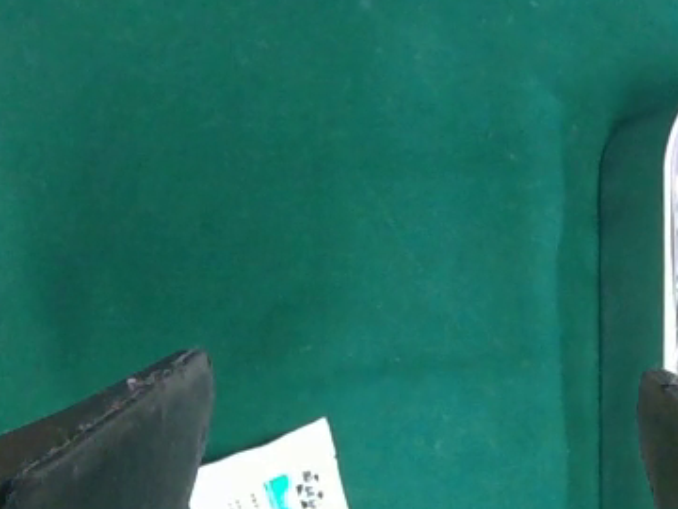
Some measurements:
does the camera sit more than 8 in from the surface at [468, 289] Yes.
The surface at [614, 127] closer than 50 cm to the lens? Yes.
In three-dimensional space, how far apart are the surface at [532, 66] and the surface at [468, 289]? Around 7.9 cm.
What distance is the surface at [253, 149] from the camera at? Around 22.3 cm.
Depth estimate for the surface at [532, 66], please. Around 24.8 cm.
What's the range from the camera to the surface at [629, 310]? Around 24.8 cm.
